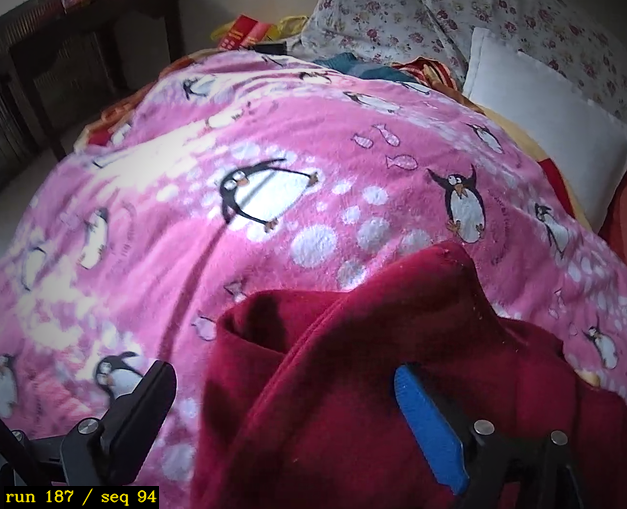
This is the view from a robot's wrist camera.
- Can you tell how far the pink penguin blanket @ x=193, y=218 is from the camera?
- 15.4 cm
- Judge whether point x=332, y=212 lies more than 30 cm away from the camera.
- No
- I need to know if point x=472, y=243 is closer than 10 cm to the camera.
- No
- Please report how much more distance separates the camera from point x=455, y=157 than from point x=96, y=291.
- 3.6 cm
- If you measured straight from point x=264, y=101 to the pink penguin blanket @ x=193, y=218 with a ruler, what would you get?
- 13.0 cm
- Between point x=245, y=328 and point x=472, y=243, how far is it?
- 14.3 cm
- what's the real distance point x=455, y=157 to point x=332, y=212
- 10.6 cm
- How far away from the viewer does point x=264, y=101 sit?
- 22.2 cm
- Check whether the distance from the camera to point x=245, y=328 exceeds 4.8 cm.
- Yes
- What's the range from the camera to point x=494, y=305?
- 16.3 cm
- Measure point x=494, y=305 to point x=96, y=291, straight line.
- 24.9 cm
